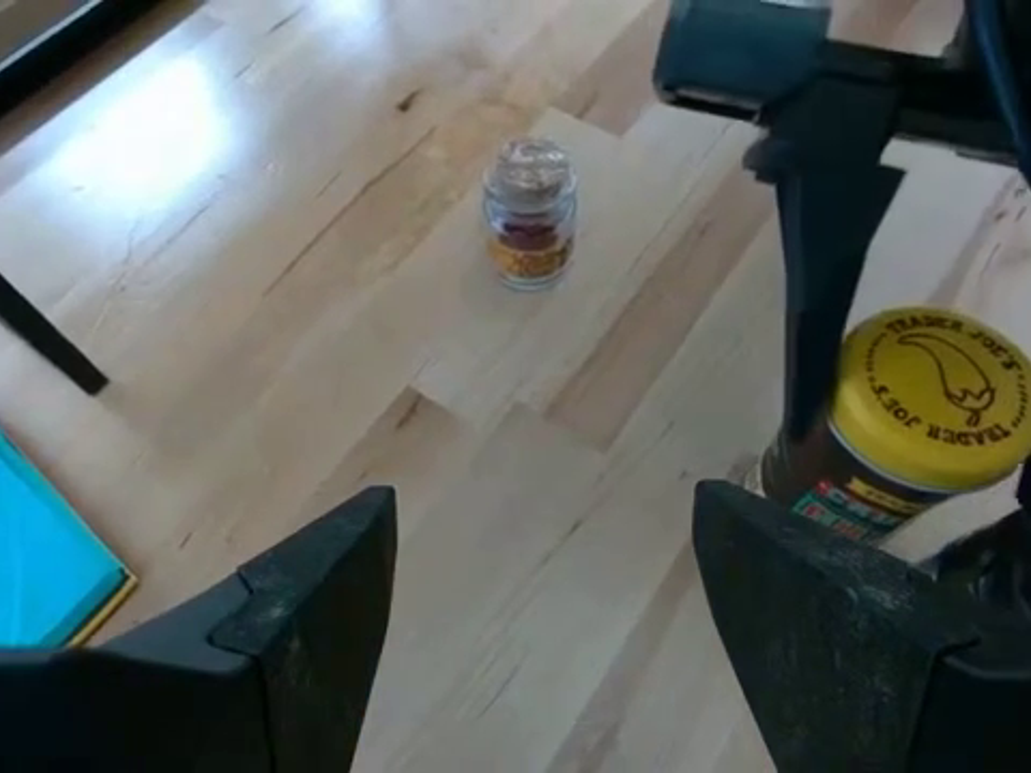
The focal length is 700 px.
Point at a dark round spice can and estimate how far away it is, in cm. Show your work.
Pixel: (928, 430)
Edge pixels: (839, 383), (984, 486)
Size in pixels = √((984 − 839)² + (486 − 383)²) = 178 px
Real size ≈ 4.1 cm
Distance from the camera = focal length × real size ÷ size in pixels = 700 × 4.1 ÷ 178 = 16.1 cm
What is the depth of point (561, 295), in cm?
32.4
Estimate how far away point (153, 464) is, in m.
0.30
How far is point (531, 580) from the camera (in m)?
0.26
